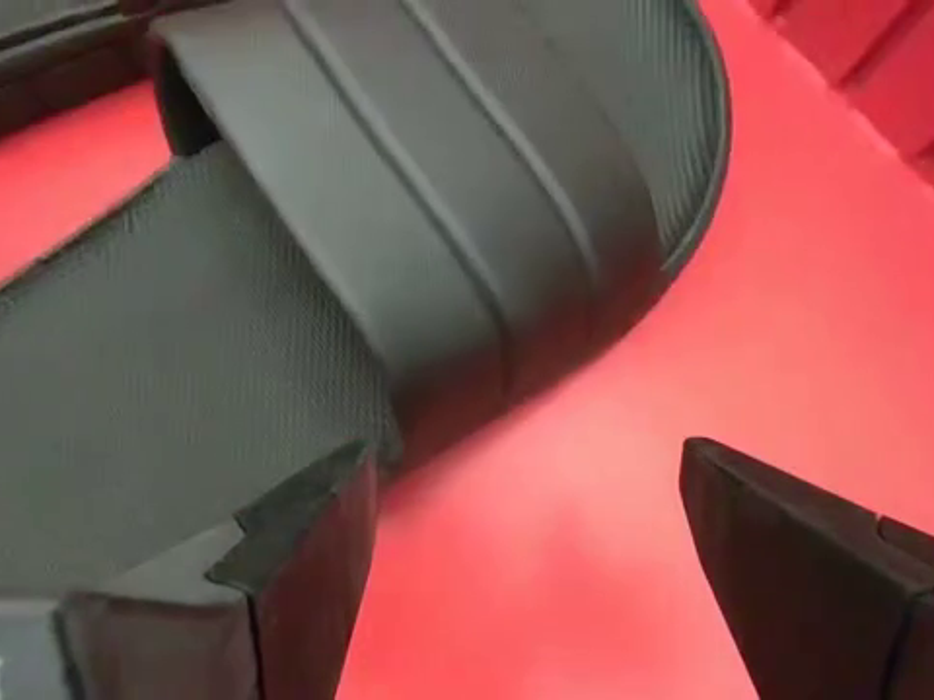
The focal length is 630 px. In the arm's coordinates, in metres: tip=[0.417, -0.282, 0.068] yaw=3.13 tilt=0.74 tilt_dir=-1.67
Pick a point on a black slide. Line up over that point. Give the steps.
Black slide: pixel (419, 220)
Going straight down, the gripper lands at: (495, 502)
Error right in the image ≈ -0.020 m
Error up in the image ≈ 0.043 m
Image right, in the arm's axes = (cos(yaw), sin(yaw)) = (cos(3.13), sin(3.13)) = (-1.000, 0.012)
Image up, in the arm's axes = (-sin(yaw), cos(yaw)) = (-0.012, -1.000)
Move = error right · image right + error up · image up = -0.020 · (-1.000, 0.012) + 0.043 · (-0.012, -1.000) = (0.019, -0.043) m
Goal = tip + move = (0.417, -0.282) + (0.019, -0.043) = (0.436, -0.325) m
Distance to move = √(0.019² + (-0.043)²) = 0.047 m
Lined up before the move (within 0.02 m)? 0.047 ≥ 0.02, so no
